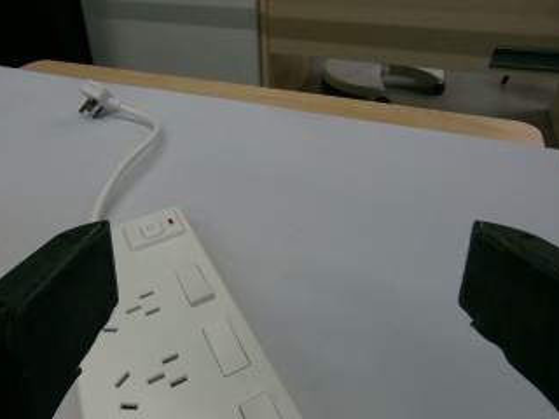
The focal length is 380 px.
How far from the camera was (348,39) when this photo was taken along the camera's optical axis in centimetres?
137.6

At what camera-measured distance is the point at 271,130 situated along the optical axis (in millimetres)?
405

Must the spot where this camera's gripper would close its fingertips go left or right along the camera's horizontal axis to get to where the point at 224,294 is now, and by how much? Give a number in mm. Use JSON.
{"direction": "left", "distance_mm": 32}

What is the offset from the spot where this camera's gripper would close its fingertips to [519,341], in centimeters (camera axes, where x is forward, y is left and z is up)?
(-3.3, -4.7, -2.0)

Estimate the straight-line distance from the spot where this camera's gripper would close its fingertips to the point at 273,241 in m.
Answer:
0.17

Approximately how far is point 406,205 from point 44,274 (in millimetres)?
281

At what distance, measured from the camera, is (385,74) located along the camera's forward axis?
196.6 centimetres

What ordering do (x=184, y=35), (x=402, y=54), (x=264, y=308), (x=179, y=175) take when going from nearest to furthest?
(x=264, y=308), (x=179, y=175), (x=402, y=54), (x=184, y=35)

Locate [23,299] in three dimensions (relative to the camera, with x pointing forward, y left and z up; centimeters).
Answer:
(5.7, 4.1, -1.4)

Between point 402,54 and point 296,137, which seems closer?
point 296,137

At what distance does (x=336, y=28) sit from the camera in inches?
53.76

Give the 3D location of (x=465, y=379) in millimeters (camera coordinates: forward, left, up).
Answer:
(199, -94, -87)

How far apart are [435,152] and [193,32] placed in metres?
1.37

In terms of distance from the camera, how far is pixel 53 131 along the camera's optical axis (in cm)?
41.1

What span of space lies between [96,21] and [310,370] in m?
1.79

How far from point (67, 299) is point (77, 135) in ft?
1.29

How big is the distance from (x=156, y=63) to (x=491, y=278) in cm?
173.8

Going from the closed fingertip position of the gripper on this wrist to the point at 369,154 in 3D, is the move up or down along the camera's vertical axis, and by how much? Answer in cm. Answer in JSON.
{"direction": "up", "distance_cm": 5.8}

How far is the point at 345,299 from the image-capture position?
237 mm

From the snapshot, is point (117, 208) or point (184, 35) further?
point (184, 35)

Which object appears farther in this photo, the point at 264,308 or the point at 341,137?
the point at 341,137

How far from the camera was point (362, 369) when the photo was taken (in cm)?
20.3

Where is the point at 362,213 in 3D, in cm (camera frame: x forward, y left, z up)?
(29.9, -6.4, -0.3)

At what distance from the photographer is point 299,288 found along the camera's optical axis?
24.3 cm

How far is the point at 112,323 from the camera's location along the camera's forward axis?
19.4cm

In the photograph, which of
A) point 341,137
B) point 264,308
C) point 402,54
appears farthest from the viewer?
point 402,54

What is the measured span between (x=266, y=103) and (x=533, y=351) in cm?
46.3
